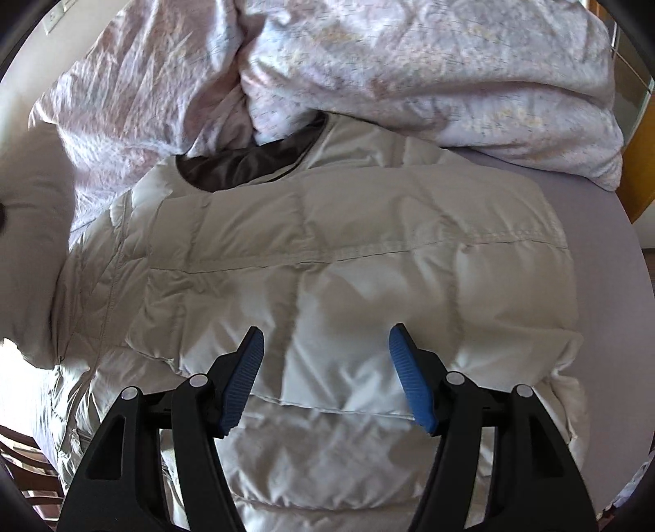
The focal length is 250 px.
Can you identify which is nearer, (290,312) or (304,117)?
(290,312)

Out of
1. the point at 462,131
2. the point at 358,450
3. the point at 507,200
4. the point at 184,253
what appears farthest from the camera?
the point at 462,131

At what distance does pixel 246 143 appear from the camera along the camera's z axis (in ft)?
0.88

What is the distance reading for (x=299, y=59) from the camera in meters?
0.19

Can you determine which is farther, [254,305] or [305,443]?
[254,305]

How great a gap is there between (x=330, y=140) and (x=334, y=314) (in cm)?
17.5

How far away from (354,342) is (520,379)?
0.324 ft

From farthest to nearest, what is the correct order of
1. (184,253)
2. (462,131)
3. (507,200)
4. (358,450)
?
(462,131) > (184,253) > (507,200) > (358,450)

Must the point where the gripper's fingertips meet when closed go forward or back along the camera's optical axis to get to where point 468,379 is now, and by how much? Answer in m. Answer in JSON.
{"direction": "back", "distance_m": 0.057}

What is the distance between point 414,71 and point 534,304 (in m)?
0.23

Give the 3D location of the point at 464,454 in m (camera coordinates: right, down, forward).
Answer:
(0.035, 0.048, 0.044)

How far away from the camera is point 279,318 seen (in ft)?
0.50

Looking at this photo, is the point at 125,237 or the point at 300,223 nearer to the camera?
the point at 300,223

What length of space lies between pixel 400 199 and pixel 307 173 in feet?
0.32

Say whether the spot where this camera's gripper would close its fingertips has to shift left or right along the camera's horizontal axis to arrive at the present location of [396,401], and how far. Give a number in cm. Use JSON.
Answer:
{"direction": "right", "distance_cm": 3.6}

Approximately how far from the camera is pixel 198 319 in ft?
0.53

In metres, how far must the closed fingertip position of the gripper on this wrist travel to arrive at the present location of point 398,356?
0.04

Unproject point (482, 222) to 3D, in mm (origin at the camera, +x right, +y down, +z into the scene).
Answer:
(99, -28, 138)

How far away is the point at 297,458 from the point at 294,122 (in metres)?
0.29

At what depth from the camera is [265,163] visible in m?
0.24

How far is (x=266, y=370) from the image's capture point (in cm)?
14.3

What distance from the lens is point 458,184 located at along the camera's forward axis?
162mm

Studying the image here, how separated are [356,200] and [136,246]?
0.23 metres

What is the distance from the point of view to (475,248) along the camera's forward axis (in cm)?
13.2

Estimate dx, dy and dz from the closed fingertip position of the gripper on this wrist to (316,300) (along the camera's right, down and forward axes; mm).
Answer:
(-7, -17, 20)

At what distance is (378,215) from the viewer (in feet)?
0.54

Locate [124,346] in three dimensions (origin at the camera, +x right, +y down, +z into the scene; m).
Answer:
(-0.180, 0.071, 0.162)
